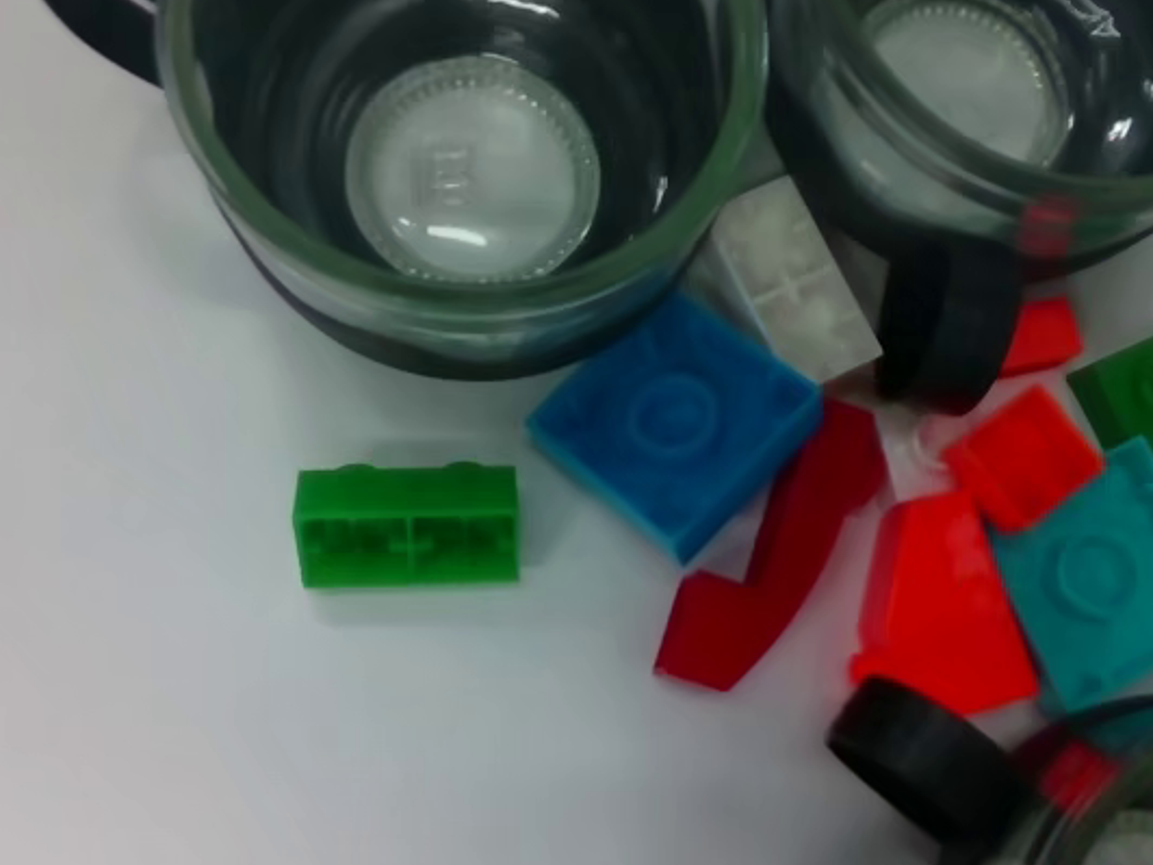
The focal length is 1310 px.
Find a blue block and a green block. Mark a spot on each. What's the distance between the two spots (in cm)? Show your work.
Blue block: pixel (675, 421), depth ≈ 19.7 cm
Green block: pixel (404, 523), depth ≈ 19.0 cm
Offset in the image plane ≈ 4.2 cm
Depth offset = 19.7 - 19.0 = 0.7 cm
Straight-line distance = sqrt(offset in the image plane^2 + depth offset^2) = sqrt(4.2^2 + 0.7^2) = 4.3 cm
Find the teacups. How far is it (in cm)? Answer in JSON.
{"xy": [467, 135], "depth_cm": 21.4}
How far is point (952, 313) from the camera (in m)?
0.180
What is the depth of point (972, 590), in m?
0.196
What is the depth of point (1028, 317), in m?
0.206
